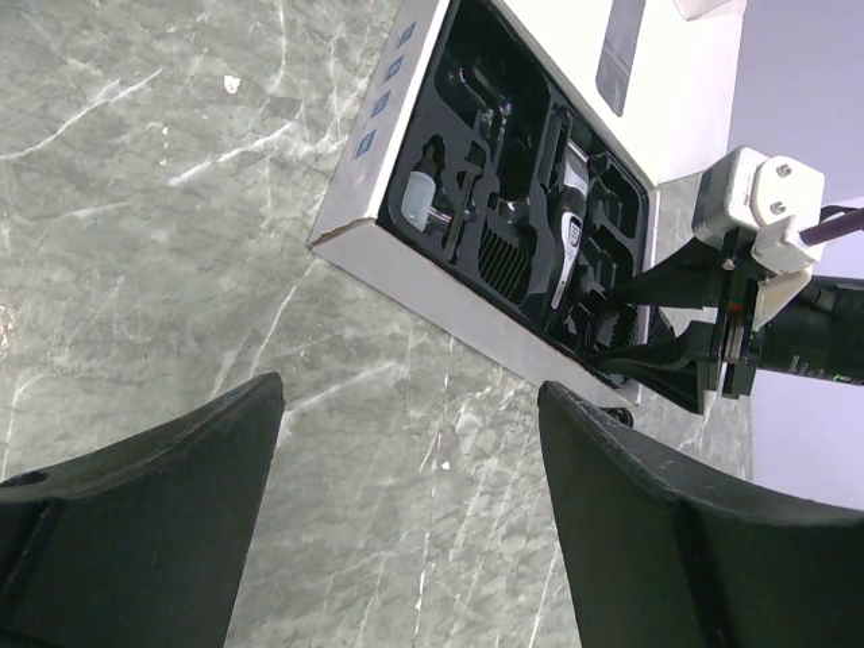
Prompt: I need the approach-axis distance from the fingertips to the black moulded plastic tray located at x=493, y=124.
(A) 0.176 meters
(B) 0.278 meters
Response: (B)

Prompt: How far is the box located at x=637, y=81 from my fingertips?
(A) 0.724 meters
(B) 0.154 meters
(C) 0.258 meters
(D) 0.432 meters
Response: (D)

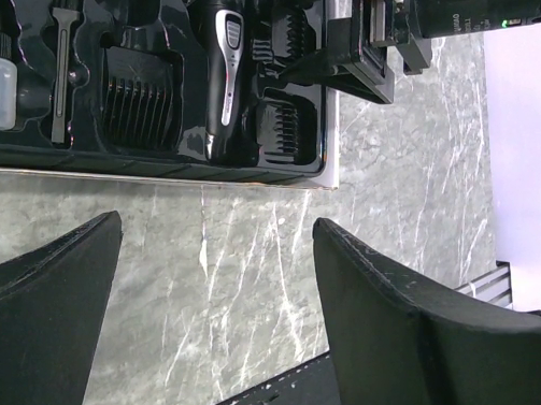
Prompt: I need the approach-axis distance from the fingertips to the hair clipper.
(A) 0.172 meters
(B) 0.338 meters
(C) 0.088 meters
(D) 0.664 meters
Response: (A)

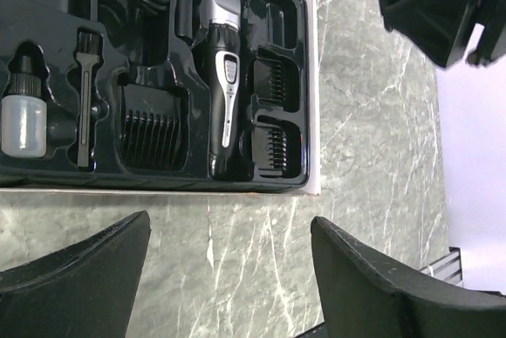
Prompt: I need the approach-axis distance from the fingertips to the small bottle.
(A) 0.059 meters
(B) 0.038 meters
Response: (A)

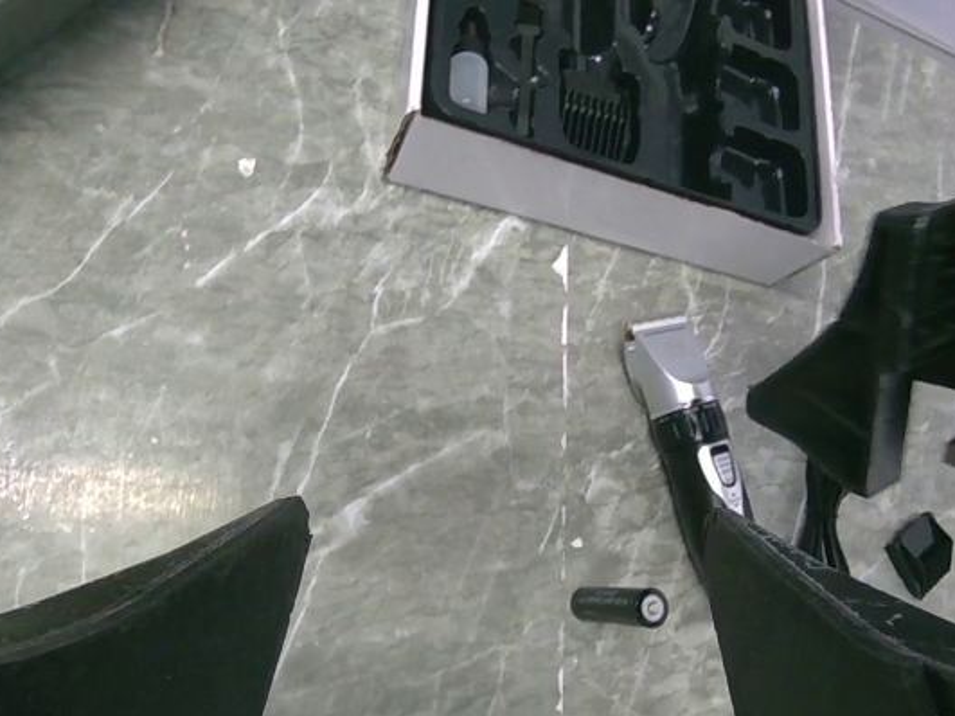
Prompt: I need the approach-axis distance from the fingertips to the box located at x=655, y=153.
(A) 0.431 meters
(B) 0.291 meters
Response: (B)

